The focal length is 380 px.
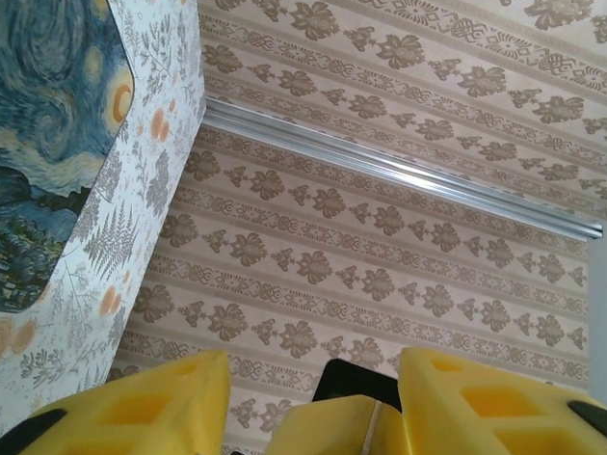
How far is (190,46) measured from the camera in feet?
1.73

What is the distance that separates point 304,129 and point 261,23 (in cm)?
26.0

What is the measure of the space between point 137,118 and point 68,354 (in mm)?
272

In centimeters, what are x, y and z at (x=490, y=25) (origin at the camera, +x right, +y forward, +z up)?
(24.3, 47.8, 26.1)

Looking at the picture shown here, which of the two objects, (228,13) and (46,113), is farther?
(228,13)

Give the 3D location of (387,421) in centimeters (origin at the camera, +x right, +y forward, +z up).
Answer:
(1.9, 8.3, -4.4)

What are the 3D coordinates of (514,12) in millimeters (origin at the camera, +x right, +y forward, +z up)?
(260, 455, 266)

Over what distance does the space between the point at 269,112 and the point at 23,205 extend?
0.67 m

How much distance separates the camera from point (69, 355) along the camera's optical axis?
41.4cm

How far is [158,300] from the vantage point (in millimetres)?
672

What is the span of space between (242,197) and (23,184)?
0.62m

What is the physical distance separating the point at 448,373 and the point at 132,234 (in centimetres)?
51.2

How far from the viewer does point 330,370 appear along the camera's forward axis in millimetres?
183

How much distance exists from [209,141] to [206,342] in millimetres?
400

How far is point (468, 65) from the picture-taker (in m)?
0.54

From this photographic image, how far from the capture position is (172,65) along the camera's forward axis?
48.1 centimetres

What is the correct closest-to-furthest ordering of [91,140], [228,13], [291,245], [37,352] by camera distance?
[91,140] → [37,352] → [228,13] → [291,245]

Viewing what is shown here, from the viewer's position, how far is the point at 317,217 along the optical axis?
0.78 meters

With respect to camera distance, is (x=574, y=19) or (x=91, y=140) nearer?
(x=91, y=140)

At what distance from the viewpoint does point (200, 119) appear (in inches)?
28.30

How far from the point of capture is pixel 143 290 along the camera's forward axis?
67.2cm

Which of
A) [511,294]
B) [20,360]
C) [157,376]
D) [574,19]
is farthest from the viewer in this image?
[511,294]

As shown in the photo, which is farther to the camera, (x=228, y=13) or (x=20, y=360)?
(x=228, y=13)
